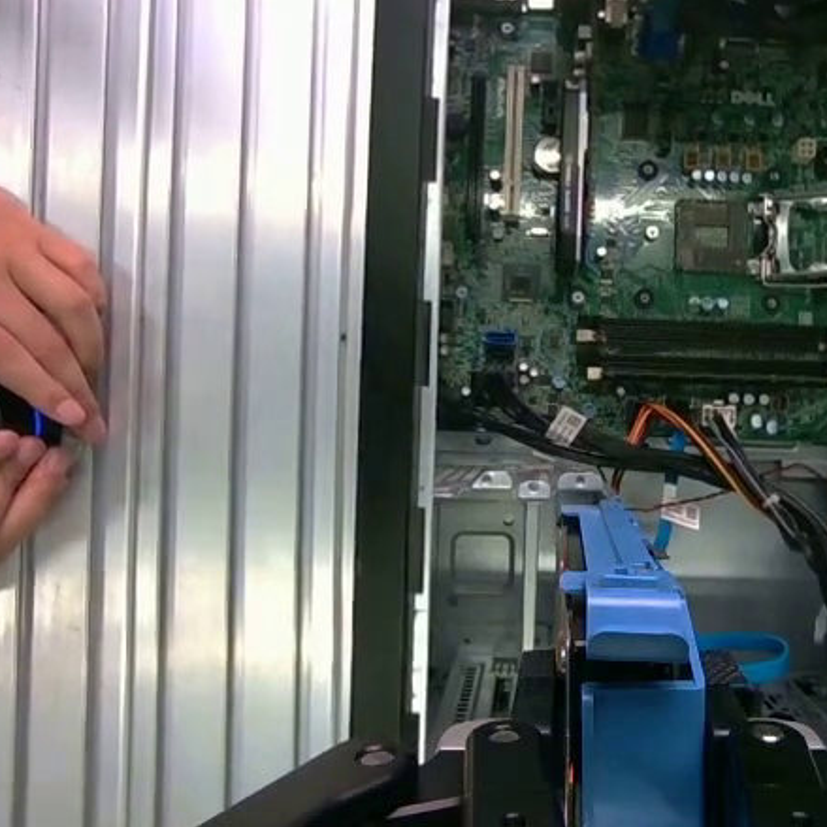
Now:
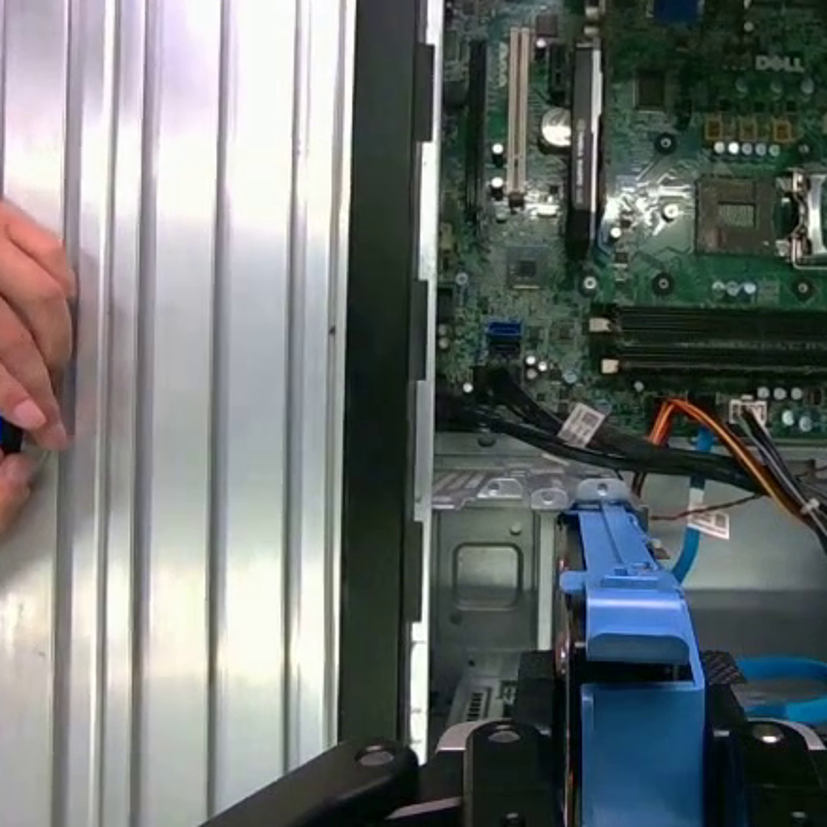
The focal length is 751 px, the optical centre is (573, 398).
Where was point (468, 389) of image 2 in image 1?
[466, 392]
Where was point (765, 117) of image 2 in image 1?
[739, 147]
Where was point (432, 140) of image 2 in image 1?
[436, 180]
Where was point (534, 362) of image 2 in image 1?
[526, 369]
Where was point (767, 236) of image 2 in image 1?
[739, 256]
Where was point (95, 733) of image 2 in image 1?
[124, 701]
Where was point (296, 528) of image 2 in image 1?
[309, 517]
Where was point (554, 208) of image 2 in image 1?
[546, 228]
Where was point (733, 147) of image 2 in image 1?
[709, 175]
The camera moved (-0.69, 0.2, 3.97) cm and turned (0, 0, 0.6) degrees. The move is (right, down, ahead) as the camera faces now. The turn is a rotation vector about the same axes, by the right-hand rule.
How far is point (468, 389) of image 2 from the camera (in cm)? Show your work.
Same point in image 1: (466, 392)
Lens distortion: small
Corrected for the turn = (466, 392) rotated by (0, 0, -0.6) degrees = (466, 393)
Disparity in y = 393 − 389 = 4 px, too small to triangulate
Estimated depth ≈ 37.5 cm
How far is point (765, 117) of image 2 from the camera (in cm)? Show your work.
Same point in image 1: (739, 147)
Lens distortion: small
Corrected for the turn = (739, 147) rotated by (0, 0, -0.6) degrees = (736, 145)
Disparity in x = 736 − 765 = -29 px
Pixels from centre = 736 − 573 = 163 px
Depth = (focal length × move right − pixels from centre × move ahead) ÷ disparity = (751 × (-0.69) − 163 × 3.97) ÷ (-29) = (-518.19 − 647.11) ÷ (-29) = -1165.3 ÷ (-29) = 40.2 cm
